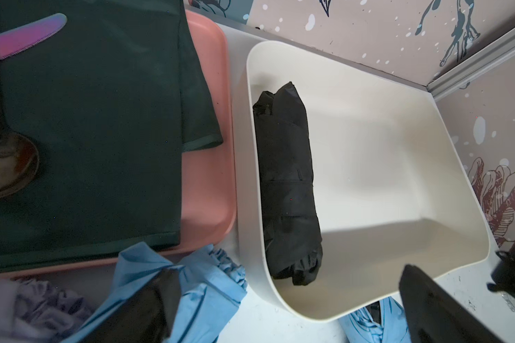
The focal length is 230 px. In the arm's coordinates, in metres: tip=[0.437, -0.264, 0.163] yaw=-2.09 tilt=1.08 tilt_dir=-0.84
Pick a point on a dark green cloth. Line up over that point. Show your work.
Dark green cloth: pixel (89, 121)
Spot straight below the gripper: (224, 281)
Offset right in the picture ≈ -0.120 m
Offset up in the picture ≈ 0.112 m
Picture right, in the arm's axes = (cos(yaw), sin(yaw)) = (cos(-2.09), sin(-2.09)) = (-0.496, -0.868)
Picture up, in the arm's axes = (-sin(yaw), cos(yaw)) = (0.868, -0.496)
Move = offset right × picture right + offset up × picture up = -0.120 × (-0.496, -0.868) + 0.112 × (0.868, -0.496) = (0.157, 0.049) m
Target = tip + move = (0.437, -0.264) + (0.157, 0.049) = (0.594, -0.215) m
Distance to move = √(0.157² + 0.049²) = 0.164 m
Lined up before the move (within 0.02 m)? 0.164 ≥ 0.02, so no
